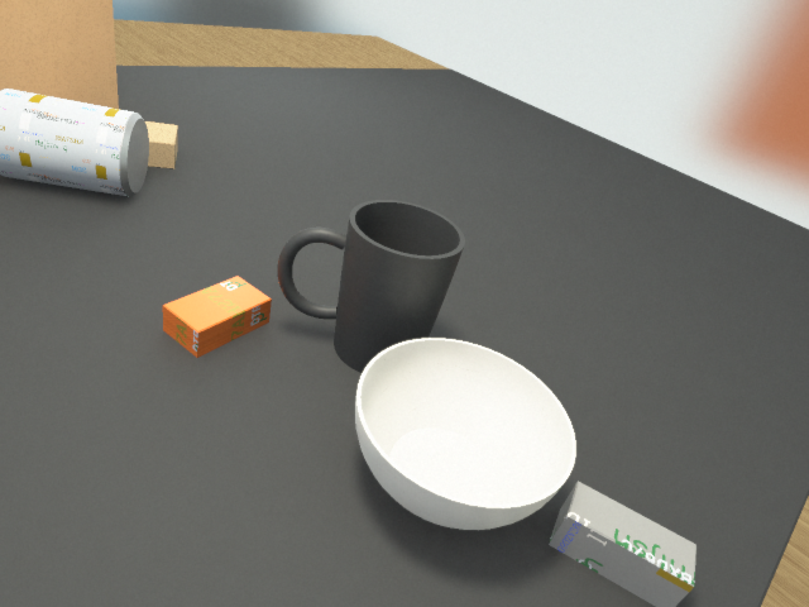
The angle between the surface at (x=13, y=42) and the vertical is 0°.
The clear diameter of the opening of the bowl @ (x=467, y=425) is 0.12m.
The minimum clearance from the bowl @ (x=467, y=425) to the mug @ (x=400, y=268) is 0.02m.
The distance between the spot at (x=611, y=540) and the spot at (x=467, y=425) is 0.11m.
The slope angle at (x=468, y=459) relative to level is 0°.
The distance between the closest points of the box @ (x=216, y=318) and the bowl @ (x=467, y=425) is 0.11m.
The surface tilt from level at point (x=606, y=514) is 0°.
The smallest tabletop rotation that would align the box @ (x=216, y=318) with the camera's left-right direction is 54°.
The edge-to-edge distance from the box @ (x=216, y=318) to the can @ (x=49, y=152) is 0.16m.
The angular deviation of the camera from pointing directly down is 56°.
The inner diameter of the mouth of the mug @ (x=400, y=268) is 0.07m.
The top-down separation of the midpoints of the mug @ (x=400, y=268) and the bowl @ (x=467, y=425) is 0.12m.
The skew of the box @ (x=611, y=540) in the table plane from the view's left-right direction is 28°.
